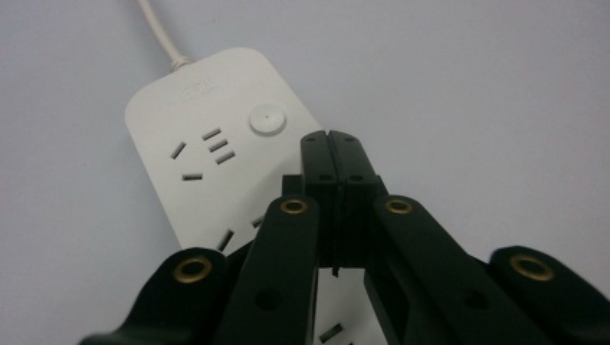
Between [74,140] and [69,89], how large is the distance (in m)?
0.036

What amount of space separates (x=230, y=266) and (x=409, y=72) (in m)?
0.156

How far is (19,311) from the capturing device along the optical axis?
0.410ft

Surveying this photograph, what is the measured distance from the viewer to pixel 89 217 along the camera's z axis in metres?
0.142

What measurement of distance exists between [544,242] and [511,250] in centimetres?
9.6

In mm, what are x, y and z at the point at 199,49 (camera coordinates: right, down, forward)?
(-63, -74, 188)

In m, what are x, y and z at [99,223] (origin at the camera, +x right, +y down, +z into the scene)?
(-0.093, 0.024, 0.141)

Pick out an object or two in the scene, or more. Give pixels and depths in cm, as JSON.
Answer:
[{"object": "strip", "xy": [194, 144], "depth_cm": 12.2}]

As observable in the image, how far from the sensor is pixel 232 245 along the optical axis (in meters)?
0.105

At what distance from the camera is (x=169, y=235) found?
0.138 metres

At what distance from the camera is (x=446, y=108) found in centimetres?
16.6

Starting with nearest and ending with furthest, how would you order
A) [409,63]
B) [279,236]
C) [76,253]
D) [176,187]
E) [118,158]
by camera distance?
1. [279,236]
2. [176,187]
3. [76,253]
4. [118,158]
5. [409,63]

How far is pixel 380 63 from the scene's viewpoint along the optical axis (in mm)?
181

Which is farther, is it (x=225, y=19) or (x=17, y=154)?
(x=225, y=19)

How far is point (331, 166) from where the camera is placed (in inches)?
3.43

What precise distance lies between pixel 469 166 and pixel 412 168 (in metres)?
0.028

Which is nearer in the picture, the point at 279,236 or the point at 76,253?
the point at 279,236

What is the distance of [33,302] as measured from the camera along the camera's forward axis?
126 millimetres
